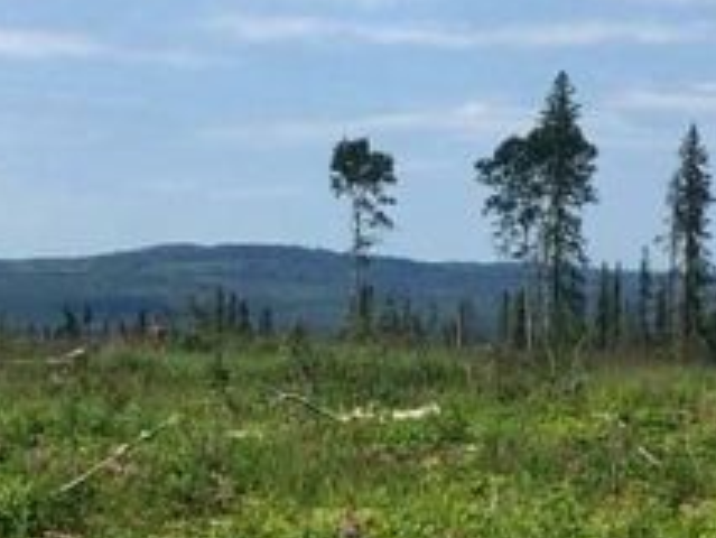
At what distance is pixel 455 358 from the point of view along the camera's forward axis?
31555mm

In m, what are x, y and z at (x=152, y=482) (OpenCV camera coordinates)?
(-1.52, 1.59, 13.79)

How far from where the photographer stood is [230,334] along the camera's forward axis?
37502 millimetres

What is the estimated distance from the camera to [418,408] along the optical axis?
21255 mm

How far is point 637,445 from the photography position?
16.2 meters

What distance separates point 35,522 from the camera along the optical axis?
12299mm

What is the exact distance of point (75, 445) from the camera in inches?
639

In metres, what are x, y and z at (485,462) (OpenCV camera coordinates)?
(1.04, 1.58, 15.04)

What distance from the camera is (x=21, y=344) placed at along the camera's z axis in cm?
3331

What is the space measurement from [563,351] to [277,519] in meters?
20.3

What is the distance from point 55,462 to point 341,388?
995 centimetres

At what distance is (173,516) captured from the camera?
12805mm

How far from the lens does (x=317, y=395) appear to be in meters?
23.4

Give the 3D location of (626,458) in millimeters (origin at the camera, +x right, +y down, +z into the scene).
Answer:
(2193, 1551, 14997)
